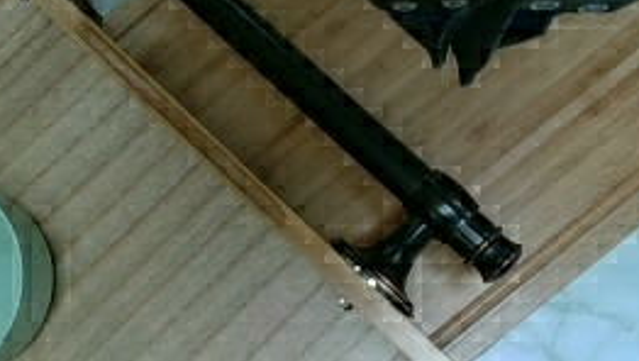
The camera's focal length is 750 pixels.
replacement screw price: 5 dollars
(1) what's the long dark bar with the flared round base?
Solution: it's a dark bar handle, attached to a wooden piece.
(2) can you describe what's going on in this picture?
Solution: a wooden tray-like piece with a raised edge and a dark bar handle fills most of the view. a dark, pointed object pokes in from the top, and part of a round greenish thing shows at the left edge. a pale marbled surface is visible in the bottom right corner.
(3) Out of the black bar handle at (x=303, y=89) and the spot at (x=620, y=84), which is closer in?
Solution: The black bar handle is in front.
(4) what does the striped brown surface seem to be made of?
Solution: wood or bamboo
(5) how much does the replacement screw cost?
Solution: the replacement screw costs 5 dollars.
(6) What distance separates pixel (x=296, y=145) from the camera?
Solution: It's about 43.8cm away.
